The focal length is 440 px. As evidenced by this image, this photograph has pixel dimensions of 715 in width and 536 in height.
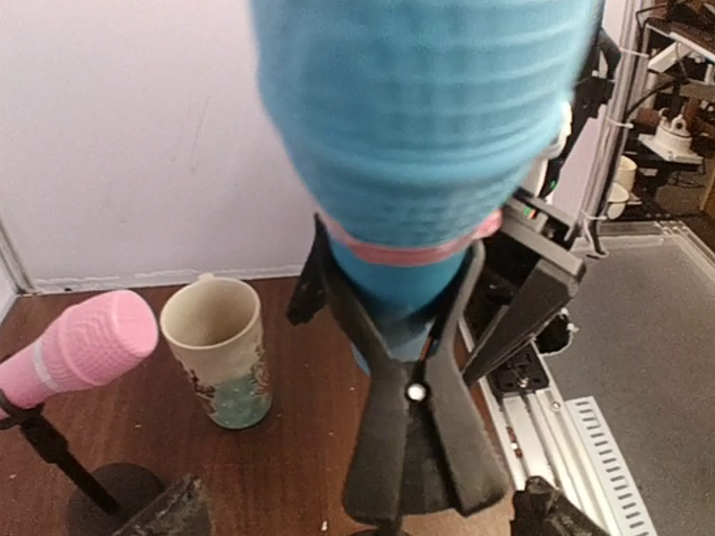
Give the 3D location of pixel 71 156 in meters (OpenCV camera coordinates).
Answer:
(-0.424, -0.167, 0.545)

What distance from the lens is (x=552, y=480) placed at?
1.216 ft

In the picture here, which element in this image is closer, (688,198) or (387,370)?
(387,370)

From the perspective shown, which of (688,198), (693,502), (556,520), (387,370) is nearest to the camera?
(556,520)

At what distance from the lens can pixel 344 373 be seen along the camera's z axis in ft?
1.614

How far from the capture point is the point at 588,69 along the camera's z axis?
7.09 inches

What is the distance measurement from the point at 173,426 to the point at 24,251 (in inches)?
18.79

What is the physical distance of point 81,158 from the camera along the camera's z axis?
55.1 centimetres

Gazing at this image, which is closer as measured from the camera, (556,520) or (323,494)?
(556,520)

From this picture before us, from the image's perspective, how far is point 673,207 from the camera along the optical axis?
7.616 ft

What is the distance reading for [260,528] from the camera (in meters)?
0.343

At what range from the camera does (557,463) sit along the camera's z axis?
0.384 meters

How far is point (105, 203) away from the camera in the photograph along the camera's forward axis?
0.598 metres

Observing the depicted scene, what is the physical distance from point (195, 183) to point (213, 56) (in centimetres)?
18.7

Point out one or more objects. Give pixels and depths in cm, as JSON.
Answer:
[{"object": "small stand", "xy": [98, 492], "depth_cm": 30.4}, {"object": "clip", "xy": [409, 426], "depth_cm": 9.7}, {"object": "pink microphone", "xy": [52, 358], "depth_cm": 18.4}]

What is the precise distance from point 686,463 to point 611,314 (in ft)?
0.801

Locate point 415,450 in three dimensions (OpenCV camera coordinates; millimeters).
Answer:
(13, 42, 95)

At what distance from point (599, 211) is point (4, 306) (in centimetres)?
102.6
